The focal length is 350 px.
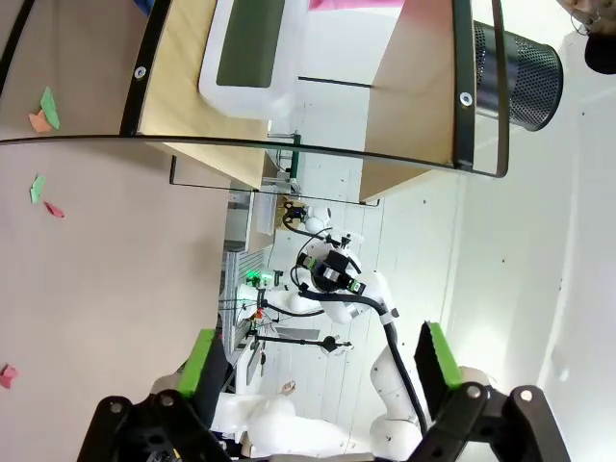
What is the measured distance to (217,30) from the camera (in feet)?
0.661

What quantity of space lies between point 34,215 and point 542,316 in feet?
8.339

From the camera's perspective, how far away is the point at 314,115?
3951 millimetres

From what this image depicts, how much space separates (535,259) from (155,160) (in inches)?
97.80

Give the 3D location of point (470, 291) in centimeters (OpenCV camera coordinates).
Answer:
(152.6, 41.7, 317.2)

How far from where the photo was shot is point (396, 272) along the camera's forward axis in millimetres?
3955

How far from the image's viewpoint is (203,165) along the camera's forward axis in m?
0.286

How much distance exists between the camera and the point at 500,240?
2687 millimetres

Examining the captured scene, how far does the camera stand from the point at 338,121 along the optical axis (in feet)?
12.798

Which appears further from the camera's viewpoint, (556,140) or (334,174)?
(334,174)

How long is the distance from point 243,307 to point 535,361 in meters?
1.998

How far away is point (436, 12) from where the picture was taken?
188 mm

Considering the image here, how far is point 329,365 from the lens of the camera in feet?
12.616

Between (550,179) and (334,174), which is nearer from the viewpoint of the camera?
(550,179)

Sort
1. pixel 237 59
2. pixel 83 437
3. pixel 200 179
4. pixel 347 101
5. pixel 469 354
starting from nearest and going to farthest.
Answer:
pixel 237 59
pixel 83 437
pixel 200 179
pixel 469 354
pixel 347 101

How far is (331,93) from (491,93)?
4012mm

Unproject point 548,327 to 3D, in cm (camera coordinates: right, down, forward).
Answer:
(153.0, 51.8, 188.7)
